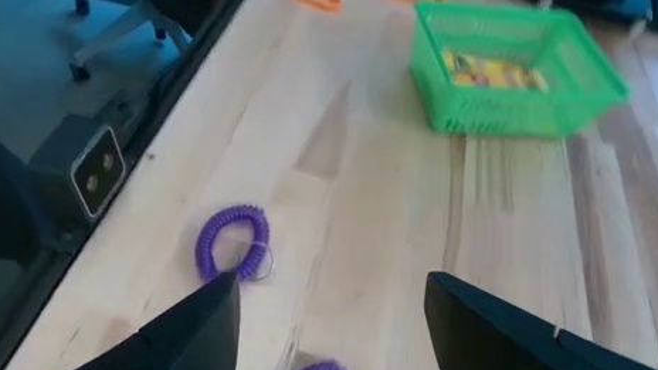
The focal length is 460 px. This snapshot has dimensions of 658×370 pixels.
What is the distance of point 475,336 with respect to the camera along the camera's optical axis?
83 millimetres

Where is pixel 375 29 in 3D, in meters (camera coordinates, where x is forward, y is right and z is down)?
(0.464, 0.044, -0.153)

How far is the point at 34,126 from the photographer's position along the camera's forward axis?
127.8 cm

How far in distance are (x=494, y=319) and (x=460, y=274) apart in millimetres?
233

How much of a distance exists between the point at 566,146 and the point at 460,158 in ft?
0.343

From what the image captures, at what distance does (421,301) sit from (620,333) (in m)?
0.130

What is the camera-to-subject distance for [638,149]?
0.422m

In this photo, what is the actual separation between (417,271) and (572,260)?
117 mm

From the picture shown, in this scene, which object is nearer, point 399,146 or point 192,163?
point 192,163

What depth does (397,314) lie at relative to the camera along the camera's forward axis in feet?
0.904

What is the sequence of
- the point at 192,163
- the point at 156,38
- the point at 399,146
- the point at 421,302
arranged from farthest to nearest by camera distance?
the point at 156,38
the point at 399,146
the point at 192,163
the point at 421,302

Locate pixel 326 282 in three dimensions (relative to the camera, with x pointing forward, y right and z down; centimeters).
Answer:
(27.9, -0.2, 6.0)

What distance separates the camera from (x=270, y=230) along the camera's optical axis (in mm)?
295

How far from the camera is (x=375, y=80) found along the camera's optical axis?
414 mm

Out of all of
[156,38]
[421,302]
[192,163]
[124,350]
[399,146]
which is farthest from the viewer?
[156,38]

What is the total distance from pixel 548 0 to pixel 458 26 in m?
0.188

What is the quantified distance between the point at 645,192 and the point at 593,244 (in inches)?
3.50

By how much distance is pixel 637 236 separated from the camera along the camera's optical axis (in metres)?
0.354

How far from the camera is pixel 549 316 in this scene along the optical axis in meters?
0.295

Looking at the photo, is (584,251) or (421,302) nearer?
(421,302)

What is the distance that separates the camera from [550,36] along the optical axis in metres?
0.437

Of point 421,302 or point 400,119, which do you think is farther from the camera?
point 400,119

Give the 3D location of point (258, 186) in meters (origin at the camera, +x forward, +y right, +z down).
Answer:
(0.316, -0.049, 0.001)
